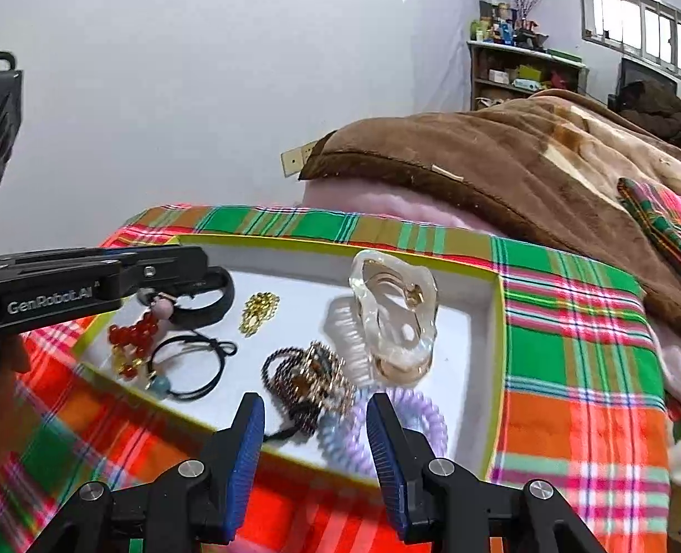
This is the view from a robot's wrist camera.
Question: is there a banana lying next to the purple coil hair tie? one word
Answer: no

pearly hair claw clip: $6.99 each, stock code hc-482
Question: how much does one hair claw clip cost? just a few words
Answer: $6.99 each

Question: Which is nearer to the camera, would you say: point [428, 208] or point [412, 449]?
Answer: point [412, 449]

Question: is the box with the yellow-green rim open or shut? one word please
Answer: open

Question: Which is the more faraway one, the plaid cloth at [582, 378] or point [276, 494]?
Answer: the plaid cloth at [582, 378]

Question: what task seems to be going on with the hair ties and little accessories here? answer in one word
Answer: sorting

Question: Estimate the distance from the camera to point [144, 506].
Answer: approximately 56 mm

